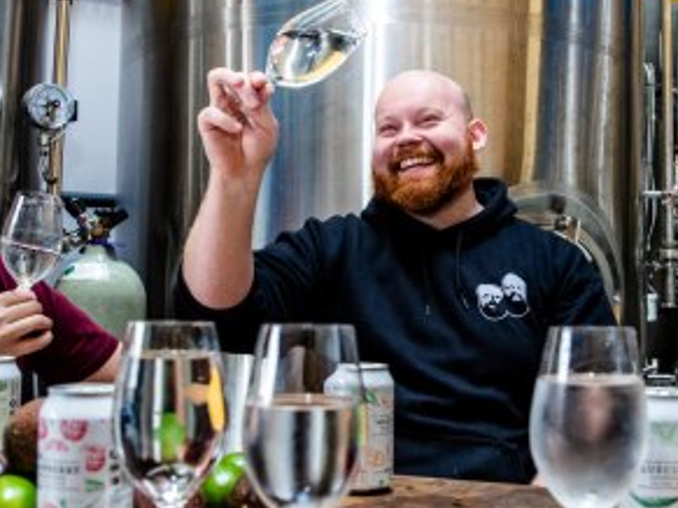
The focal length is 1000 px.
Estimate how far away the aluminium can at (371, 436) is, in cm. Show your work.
Endpoints: (359, 362), (359, 493)
True size ≈ 13.7 cm
Size in pixels = 493 − 362 = 131 px
Depth = focal length × true size ÷ size in pixels = 1000 × 13.7 ÷ 131 = 104.6 cm
